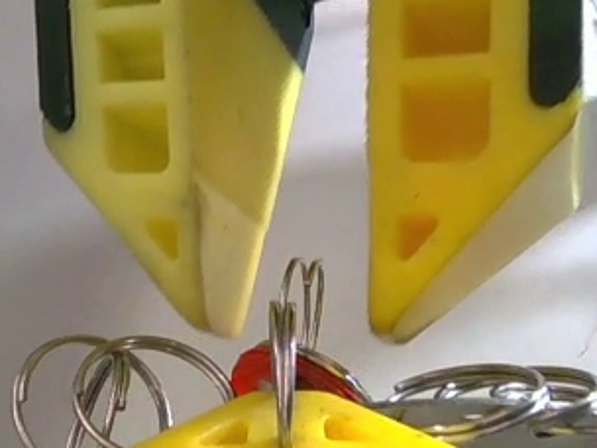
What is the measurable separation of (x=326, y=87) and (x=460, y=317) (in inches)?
7.49

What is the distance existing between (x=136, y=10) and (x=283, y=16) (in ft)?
0.149

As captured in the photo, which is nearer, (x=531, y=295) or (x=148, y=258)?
(x=148, y=258)

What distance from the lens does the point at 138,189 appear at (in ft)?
0.355

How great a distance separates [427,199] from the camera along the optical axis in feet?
0.315

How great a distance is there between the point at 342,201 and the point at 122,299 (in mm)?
121

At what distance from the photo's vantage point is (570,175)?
9.7 cm

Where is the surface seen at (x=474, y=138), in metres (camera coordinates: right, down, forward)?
(0.022, -0.011, 0.099)

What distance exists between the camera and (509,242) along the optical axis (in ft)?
0.325

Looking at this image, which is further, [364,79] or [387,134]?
[364,79]

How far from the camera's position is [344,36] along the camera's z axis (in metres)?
0.513

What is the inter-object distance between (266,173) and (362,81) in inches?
13.88

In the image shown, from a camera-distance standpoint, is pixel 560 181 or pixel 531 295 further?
pixel 531 295

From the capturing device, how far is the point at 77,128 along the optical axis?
0.111 meters

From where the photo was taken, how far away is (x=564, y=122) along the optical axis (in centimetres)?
9.0

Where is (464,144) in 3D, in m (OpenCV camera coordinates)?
(0.021, -0.010, 0.100)

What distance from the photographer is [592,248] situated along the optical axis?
355mm

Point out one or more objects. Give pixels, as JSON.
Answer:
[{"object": "small ring", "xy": [287, 336]}]
